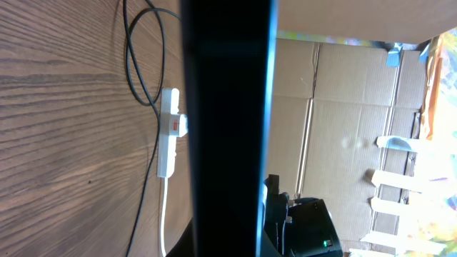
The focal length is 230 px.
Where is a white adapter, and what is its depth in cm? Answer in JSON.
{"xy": [173, 121], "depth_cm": 50.2}
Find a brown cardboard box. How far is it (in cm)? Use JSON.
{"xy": [359, 103], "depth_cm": 87.3}
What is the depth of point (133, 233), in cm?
43.1
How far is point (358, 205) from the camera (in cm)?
91.9
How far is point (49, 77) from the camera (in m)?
0.21
